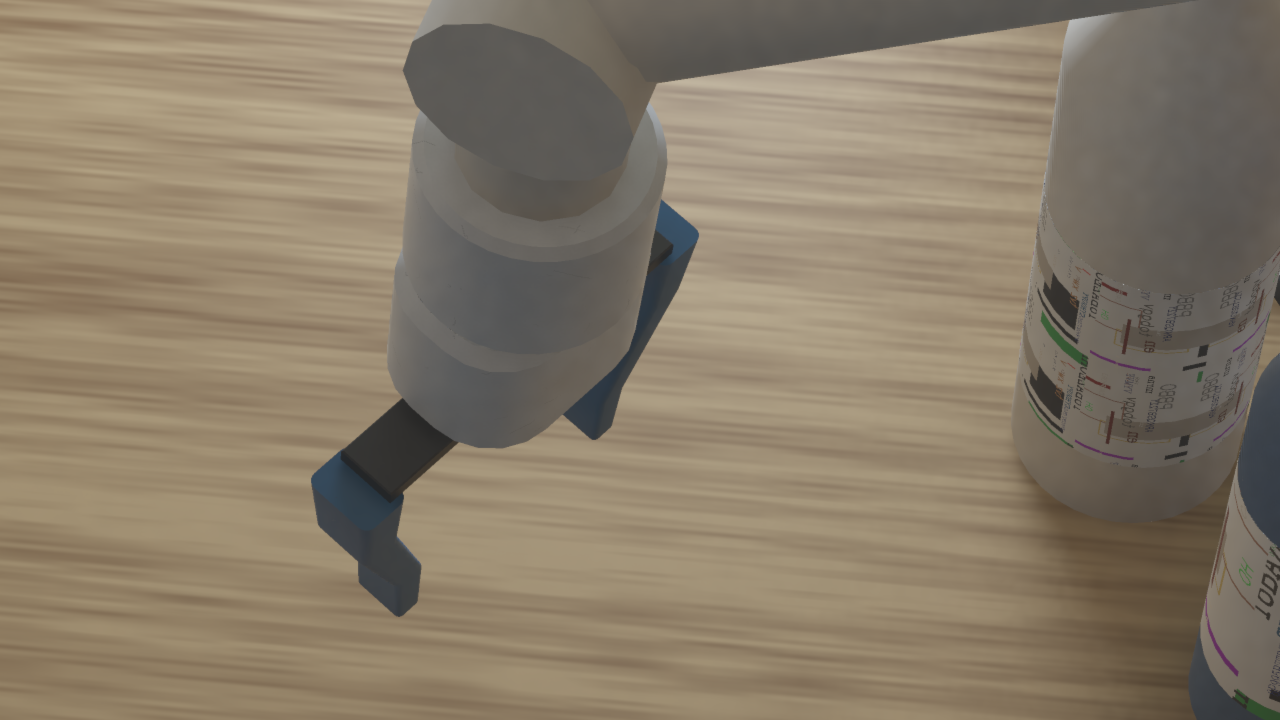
[INFO] farther from viewpoint pixel (x=870, y=201) vs pixel (x=499, y=201): pixel (x=870, y=201)
[INFO] greater camera distance (pixel (x=1255, y=390), pixel (x=931, y=200)): pixel (x=931, y=200)
[INFO] pixel (x=1087, y=359) observed depth (cm): 153
[INFO] camera depth of pixel (x=611, y=409) (cm): 137
